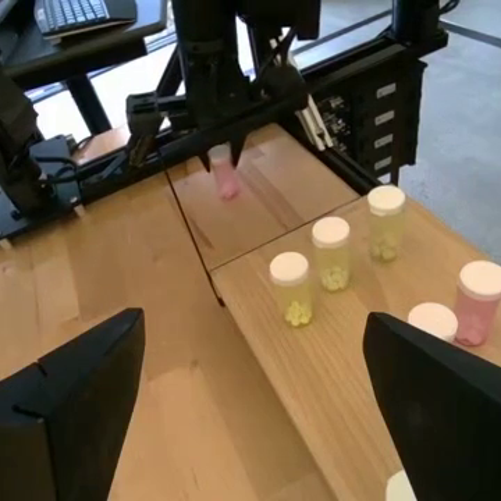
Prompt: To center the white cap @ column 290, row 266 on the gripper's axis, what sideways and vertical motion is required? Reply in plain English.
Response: Aligning the claw with the white cap @ column 290, row 266 in the gripper's own frame takes 4.1 cm right and 5.9 cm down.

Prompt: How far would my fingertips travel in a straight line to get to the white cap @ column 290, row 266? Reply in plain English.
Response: Distance is 21.0 cm.

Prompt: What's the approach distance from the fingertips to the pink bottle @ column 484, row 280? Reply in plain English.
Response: Approx. 15.1 cm.

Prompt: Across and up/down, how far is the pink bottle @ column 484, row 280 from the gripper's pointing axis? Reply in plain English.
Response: The gripper should go 15.1 cm right and 5.0 cm down.

